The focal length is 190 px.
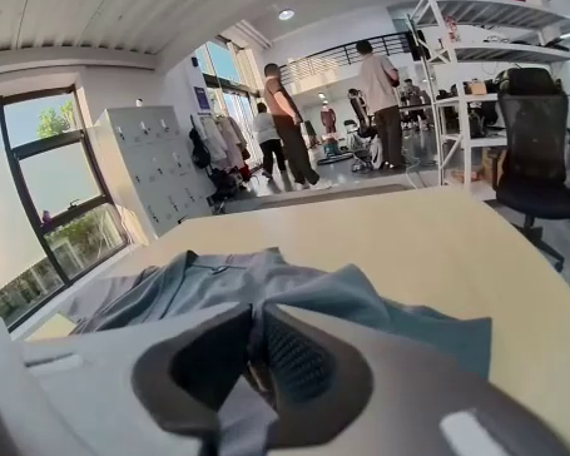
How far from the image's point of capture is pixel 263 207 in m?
2.524

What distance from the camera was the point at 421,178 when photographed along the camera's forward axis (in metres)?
1.884

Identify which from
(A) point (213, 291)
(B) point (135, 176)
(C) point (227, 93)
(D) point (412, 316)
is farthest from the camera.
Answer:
(C) point (227, 93)

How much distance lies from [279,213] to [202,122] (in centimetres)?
289.0

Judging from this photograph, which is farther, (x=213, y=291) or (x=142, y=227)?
(x=142, y=227)

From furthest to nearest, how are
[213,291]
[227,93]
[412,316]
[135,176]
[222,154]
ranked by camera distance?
[227,93], [222,154], [135,176], [213,291], [412,316]

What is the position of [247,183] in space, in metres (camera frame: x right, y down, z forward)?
(-0.766, -0.917, 3.760)

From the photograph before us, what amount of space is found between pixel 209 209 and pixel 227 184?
0.792m

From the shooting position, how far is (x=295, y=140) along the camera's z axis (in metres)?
2.009

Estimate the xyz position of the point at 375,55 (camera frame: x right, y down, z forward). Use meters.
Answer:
(1.079, -1.873, 1.556)

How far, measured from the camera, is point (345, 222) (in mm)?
422

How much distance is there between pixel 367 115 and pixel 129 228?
3846mm

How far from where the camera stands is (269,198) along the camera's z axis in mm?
2571

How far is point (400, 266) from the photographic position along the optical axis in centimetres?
26.2

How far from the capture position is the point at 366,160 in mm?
2528

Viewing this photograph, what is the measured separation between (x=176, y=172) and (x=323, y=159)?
3.102 meters

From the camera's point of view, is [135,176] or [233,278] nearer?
[233,278]

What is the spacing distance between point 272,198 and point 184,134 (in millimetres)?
1748

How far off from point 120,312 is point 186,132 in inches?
121.74

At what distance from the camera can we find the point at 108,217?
68.89 inches

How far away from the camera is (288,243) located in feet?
1.313

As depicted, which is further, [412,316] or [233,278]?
[233,278]

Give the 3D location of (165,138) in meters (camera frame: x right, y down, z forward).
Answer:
(-1.368, -1.040, 1.785)
